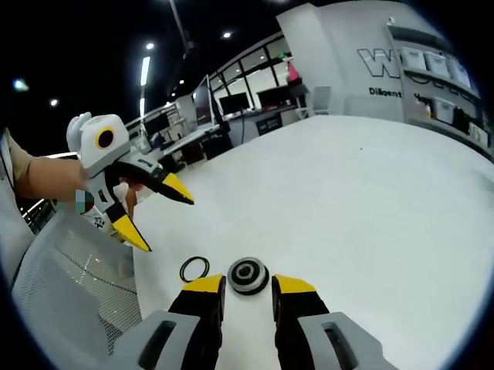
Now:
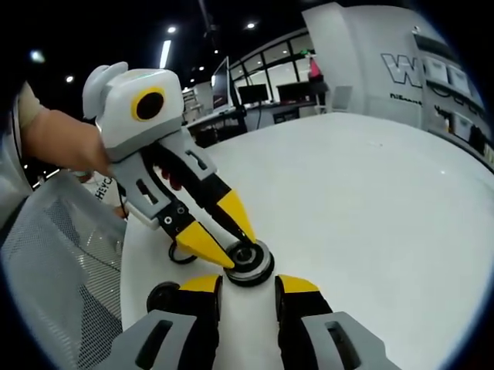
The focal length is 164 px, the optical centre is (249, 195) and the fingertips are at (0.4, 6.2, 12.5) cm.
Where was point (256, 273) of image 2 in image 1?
[254, 285]
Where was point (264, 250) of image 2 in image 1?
[259, 266]
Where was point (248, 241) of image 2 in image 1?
[247, 260]
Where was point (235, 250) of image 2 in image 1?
[237, 267]
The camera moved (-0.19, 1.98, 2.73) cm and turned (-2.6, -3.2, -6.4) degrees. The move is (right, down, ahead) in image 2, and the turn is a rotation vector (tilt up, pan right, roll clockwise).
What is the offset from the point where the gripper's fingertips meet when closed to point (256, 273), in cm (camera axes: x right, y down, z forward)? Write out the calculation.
Same point in image 1: (254, 285)
Lens distortion: too large to triangulate
Depth ≈ 11.6 cm
Right of the camera ≈ 0.6 cm
Down from the camera ≈ 6.1 cm
Offset = (right, down, depth) - fingertips = (0.6, 6.1, 11.6) - (0.4, 6.2, 12.5) = (0.2, -0.1, -0.9) cm
Is that point where the fingertips would close? yes
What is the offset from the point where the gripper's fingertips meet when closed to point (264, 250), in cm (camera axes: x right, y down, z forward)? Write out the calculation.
Same point in image 1: (259, 266)
Lens distortion: small
Corrected for the turn = (259, 266) rotated by (2.6, 3.2, 6.4) degrees = (260, 259)
Shift in y = 259 - 250 = 9 px, too small to triangulate
Depth ≈ 13.1 cm
Right of the camera ≈ 1.3 cm
Down from the camera ≈ 4.7 cm
Offset = (right, down, depth) - fingertips = (1.3, 4.7, 13.1) - (0.4, 6.2, 12.5) = (0.9, -1.5, 0.6) cm
Is that point where the fingertips would close? maybe
